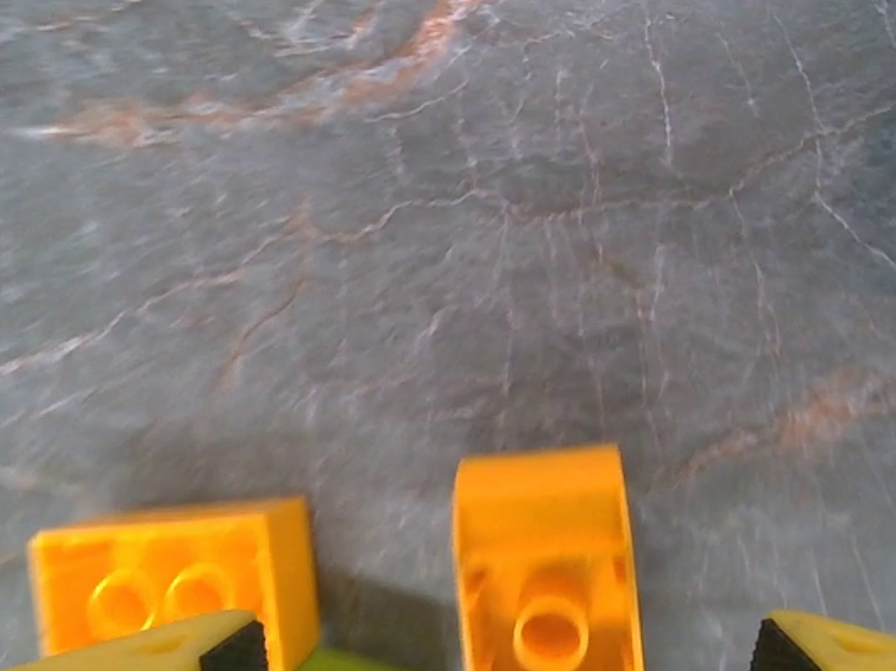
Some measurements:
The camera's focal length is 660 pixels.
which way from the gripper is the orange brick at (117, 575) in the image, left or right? Left.
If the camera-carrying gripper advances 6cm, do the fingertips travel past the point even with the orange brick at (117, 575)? Yep.
